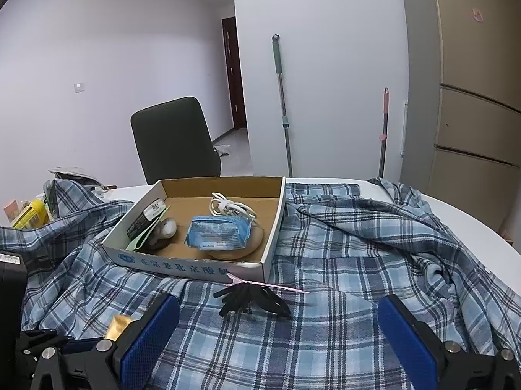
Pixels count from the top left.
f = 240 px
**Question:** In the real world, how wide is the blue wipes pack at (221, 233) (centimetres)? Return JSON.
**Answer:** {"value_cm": 4.1}

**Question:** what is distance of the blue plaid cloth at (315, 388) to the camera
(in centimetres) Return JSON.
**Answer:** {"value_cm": 15.8}

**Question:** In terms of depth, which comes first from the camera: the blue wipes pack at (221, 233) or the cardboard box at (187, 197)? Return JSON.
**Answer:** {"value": "blue wipes pack"}

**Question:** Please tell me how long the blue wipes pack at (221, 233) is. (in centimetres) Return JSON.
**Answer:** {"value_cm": 7.5}

